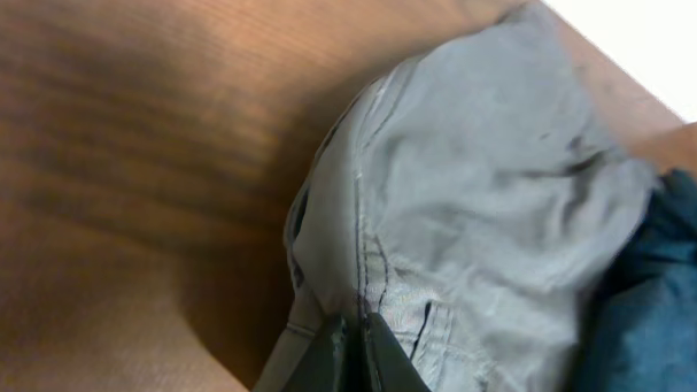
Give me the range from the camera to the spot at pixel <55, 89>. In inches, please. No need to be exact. 6 inches
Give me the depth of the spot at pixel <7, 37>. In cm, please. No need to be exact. 14 centimetres
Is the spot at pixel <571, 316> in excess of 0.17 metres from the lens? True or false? True
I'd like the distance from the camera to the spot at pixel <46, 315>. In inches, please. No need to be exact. 5 inches
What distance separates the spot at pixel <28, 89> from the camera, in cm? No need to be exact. 14 centimetres
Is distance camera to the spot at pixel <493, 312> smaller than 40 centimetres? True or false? True
